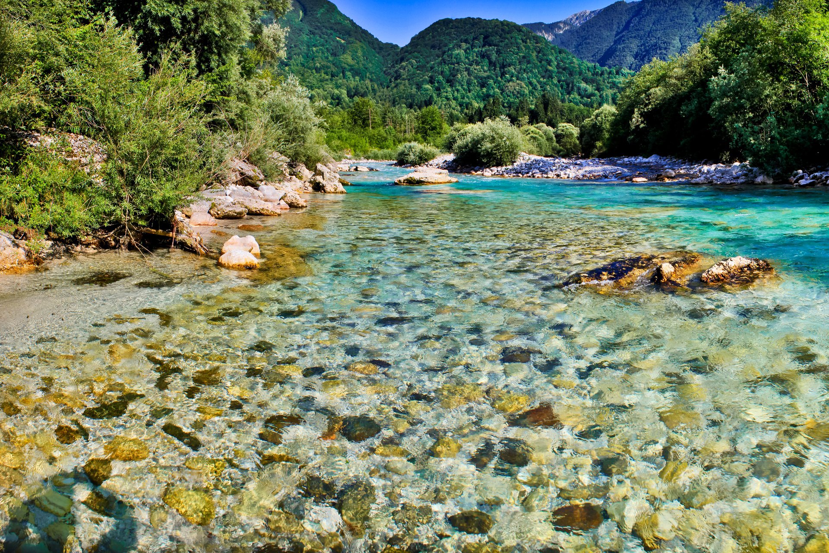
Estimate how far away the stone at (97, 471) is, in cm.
261.1
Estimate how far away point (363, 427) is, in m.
3.12
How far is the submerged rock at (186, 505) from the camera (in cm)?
241.8
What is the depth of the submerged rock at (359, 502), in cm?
246.9
